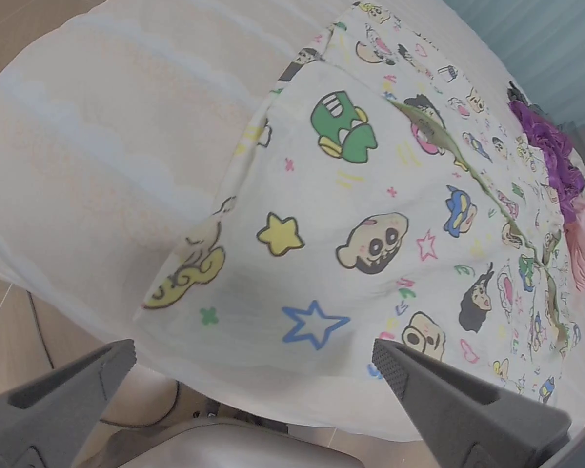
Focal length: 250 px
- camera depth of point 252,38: 6.2 inches
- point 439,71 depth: 12.3 inches
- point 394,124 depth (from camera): 6.8 inches
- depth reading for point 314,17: 8.4 inches
